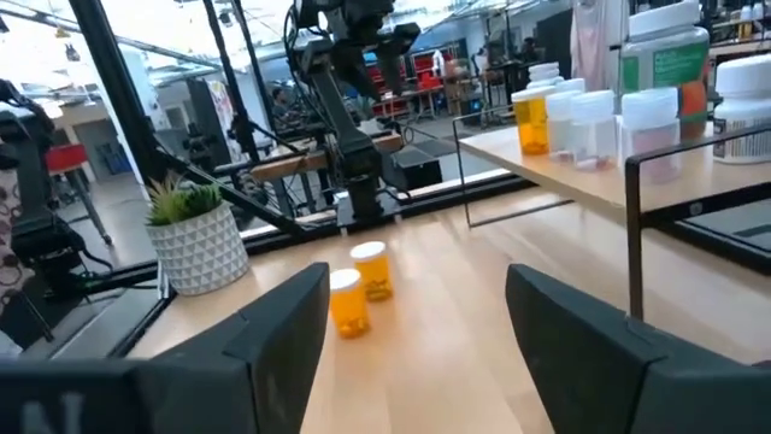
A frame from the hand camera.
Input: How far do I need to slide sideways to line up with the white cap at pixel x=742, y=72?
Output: 0.235 meters right
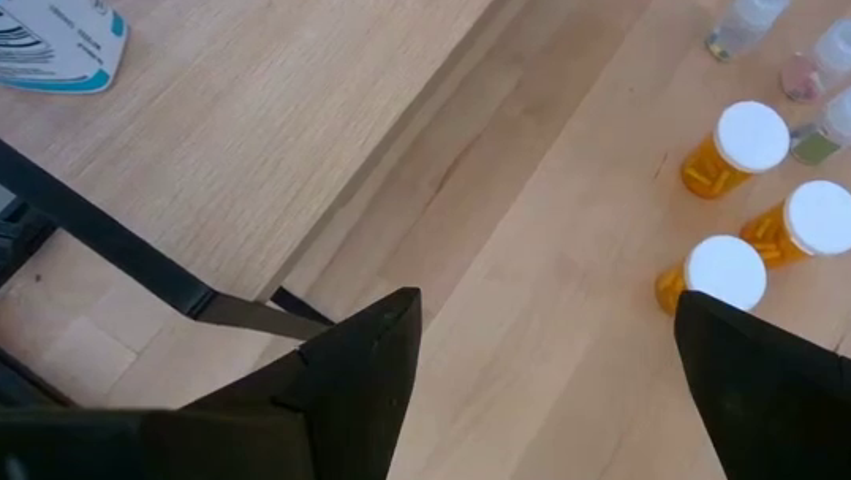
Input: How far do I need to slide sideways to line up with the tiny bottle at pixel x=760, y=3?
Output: 0.161 meters right
